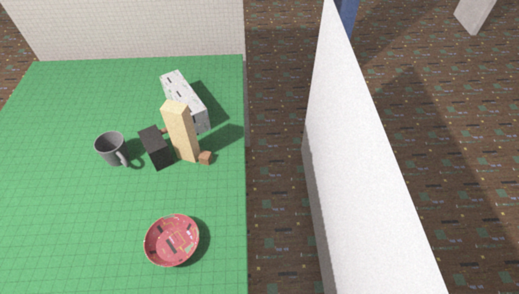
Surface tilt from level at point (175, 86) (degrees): 0 deg
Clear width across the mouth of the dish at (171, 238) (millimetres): 119 millimetres
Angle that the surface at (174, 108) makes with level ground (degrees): 1 deg
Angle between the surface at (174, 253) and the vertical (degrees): 90 deg
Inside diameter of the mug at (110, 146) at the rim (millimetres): 71 millimetres
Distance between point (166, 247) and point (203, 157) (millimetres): 244 millimetres
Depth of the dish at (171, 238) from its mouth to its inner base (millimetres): 27 millimetres
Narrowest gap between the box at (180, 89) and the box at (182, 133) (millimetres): 44 millimetres
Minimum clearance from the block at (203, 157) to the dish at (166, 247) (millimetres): 166 millimetres
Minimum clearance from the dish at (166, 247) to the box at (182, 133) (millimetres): 169 millimetres
